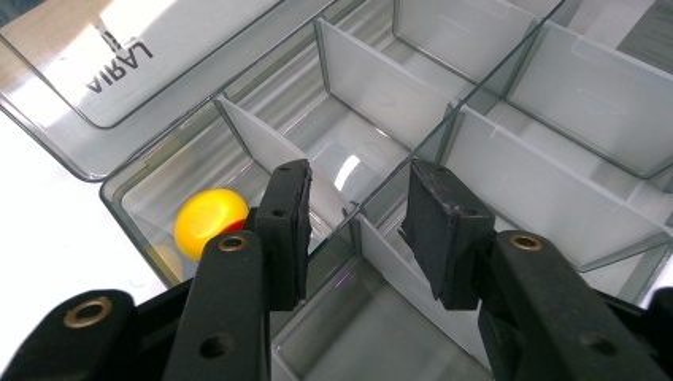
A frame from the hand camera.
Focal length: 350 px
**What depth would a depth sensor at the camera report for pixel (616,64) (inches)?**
Approximately 4.4 in.

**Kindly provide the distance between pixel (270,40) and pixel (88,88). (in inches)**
4.1 in

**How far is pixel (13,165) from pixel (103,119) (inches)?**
Around 1.8 in, point to point.

